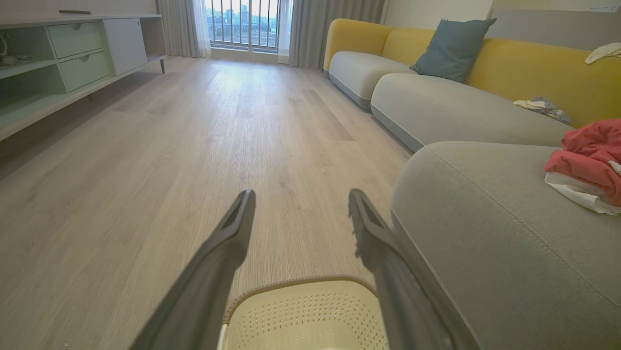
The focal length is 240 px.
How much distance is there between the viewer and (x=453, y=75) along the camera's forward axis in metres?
1.581

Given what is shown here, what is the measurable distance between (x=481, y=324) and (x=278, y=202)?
2.122 feet

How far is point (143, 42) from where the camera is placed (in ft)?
5.900

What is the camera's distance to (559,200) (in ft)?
1.316

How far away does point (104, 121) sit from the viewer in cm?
127.6

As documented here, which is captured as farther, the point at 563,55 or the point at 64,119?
the point at 64,119

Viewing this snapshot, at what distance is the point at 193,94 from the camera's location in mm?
1810

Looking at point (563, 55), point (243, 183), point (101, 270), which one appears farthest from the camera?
point (563, 55)

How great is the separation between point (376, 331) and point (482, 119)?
903 millimetres

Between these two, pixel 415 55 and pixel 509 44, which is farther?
pixel 415 55

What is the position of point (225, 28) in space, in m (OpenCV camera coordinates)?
(-1.101, -1.837, 3.112)

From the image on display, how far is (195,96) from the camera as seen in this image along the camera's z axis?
5.818 feet

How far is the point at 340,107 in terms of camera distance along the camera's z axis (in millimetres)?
1961

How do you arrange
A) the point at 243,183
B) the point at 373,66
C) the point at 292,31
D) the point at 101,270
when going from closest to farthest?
the point at 101,270
the point at 243,183
the point at 373,66
the point at 292,31

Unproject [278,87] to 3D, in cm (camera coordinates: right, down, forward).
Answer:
(-28.6, -77.0, 227.7)

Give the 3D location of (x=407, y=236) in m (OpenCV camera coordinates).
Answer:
(0.271, 0.190, 0.648)

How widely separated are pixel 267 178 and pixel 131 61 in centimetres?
136.3

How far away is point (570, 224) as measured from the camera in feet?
1.174

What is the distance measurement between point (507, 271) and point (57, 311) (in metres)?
0.899

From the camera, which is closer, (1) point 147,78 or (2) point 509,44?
(2) point 509,44

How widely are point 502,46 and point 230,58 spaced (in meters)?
2.985

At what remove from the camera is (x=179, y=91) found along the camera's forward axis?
6.066ft

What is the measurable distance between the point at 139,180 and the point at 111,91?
1262mm
